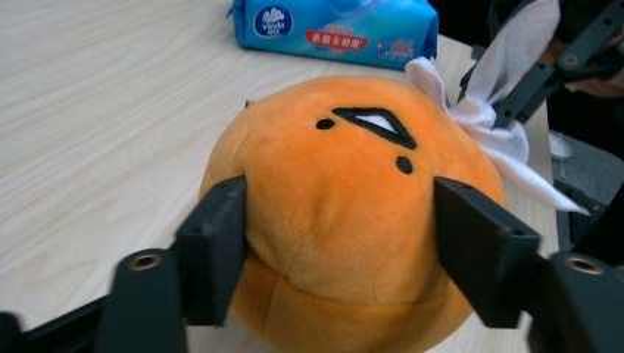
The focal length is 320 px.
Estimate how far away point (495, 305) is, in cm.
6.8
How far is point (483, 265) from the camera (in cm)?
7.1
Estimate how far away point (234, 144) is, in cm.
10.3
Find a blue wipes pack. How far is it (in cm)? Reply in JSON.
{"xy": [334, 25], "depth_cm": 29.9}
